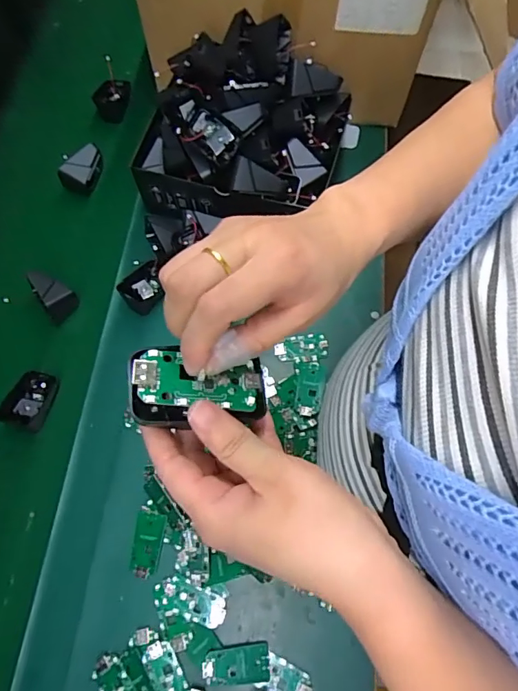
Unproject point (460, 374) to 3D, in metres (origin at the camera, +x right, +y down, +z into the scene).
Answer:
(0.091, 0.013, 0.209)

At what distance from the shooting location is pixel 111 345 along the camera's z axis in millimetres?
568

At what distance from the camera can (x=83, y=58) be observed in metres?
0.858

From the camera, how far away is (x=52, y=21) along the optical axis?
2.731ft

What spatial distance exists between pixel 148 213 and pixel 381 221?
438 millimetres

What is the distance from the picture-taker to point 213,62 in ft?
1.777

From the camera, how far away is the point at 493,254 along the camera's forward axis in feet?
0.678

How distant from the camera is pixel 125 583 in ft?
1.565

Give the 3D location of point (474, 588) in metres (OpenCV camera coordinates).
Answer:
(0.087, 0.098, 0.186)

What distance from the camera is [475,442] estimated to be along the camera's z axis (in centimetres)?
19.3

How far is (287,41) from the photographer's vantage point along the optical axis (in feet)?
1.892

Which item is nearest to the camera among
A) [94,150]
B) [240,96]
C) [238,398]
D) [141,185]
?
[238,398]

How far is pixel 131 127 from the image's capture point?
78.9 cm

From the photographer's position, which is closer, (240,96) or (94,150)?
(240,96)

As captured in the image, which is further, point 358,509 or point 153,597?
point 153,597

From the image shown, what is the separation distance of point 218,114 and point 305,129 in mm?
130

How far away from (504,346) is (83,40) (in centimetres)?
96.8

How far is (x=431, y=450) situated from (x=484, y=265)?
0.286 feet

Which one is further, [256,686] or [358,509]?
[256,686]

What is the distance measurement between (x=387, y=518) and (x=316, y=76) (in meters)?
0.497

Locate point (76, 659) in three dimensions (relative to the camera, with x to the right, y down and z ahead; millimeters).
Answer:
(-180, 309, 457)

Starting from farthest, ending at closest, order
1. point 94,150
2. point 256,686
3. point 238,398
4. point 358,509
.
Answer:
1. point 94,150
2. point 256,686
3. point 238,398
4. point 358,509

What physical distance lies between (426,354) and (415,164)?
0.132 meters
